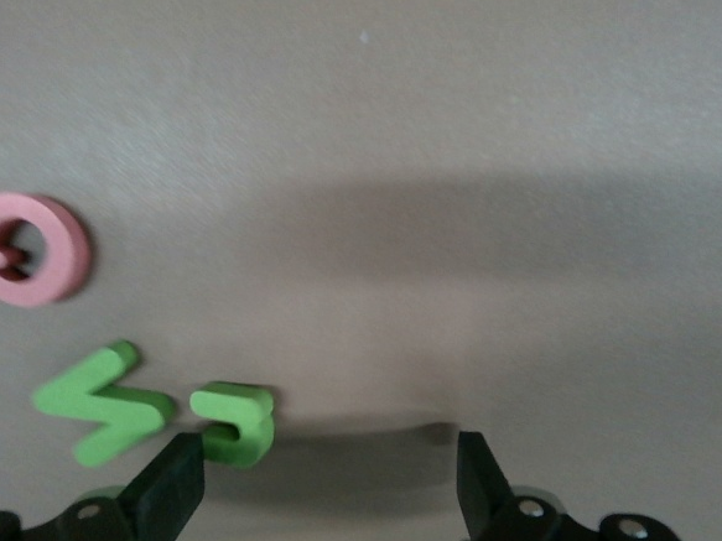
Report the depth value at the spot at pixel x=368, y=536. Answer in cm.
15.9
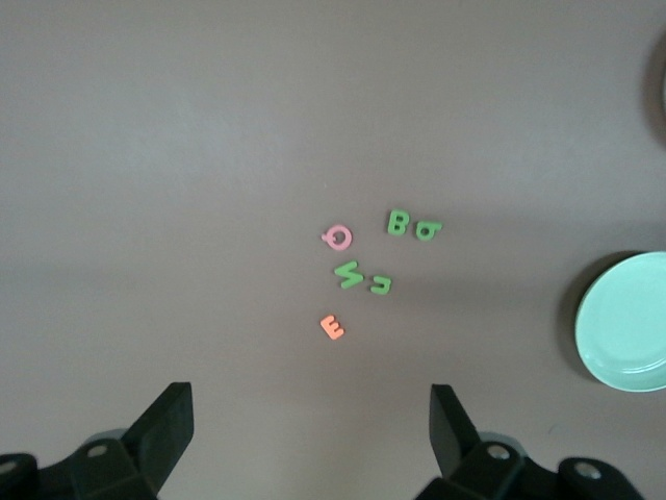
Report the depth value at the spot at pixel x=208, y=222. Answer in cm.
53.7
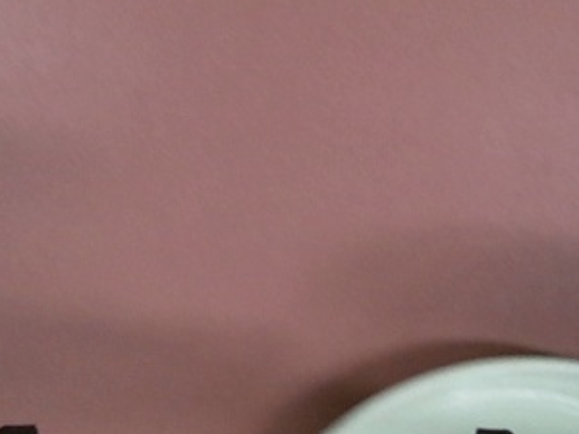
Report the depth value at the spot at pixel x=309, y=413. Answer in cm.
26.8
